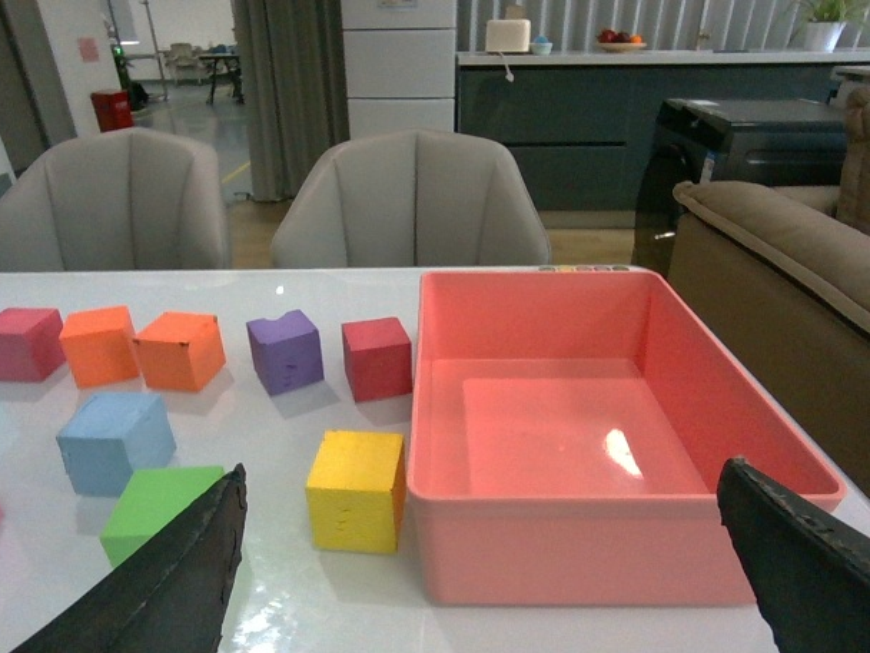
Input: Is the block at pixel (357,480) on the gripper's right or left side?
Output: Left
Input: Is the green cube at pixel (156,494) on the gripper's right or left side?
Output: Left
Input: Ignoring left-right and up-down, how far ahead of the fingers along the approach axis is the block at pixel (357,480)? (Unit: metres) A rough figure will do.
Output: About 0.21 metres
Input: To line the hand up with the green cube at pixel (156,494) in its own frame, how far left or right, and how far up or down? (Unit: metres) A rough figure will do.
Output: Left by 0.18 metres / down by 0.20 metres
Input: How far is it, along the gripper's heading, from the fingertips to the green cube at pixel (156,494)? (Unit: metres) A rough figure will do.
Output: About 0.20 metres
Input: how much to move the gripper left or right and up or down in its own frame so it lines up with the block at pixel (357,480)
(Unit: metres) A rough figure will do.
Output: Left by 0.05 metres / down by 0.20 metres
